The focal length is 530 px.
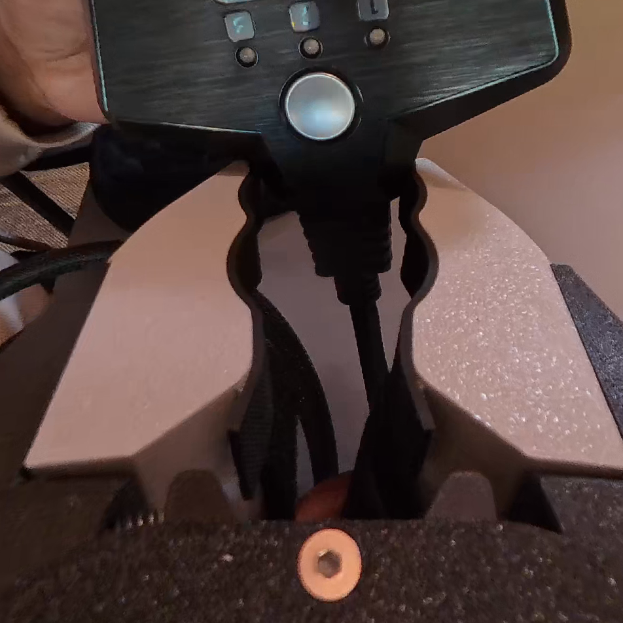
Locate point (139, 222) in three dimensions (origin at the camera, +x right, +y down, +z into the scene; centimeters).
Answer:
(-7.6, -4.4, 23.6)

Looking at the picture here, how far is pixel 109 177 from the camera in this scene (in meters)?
0.241

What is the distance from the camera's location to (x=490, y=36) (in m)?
0.089

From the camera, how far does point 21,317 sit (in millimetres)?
254

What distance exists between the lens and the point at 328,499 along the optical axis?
16.3cm

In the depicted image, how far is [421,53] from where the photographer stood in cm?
9.2

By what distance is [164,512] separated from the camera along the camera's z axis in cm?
7.4

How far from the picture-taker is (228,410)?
0.245 ft

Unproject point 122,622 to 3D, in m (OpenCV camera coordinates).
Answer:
(-0.016, 0.025, 0.054)

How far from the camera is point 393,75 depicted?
9.5cm

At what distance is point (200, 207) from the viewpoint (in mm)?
106
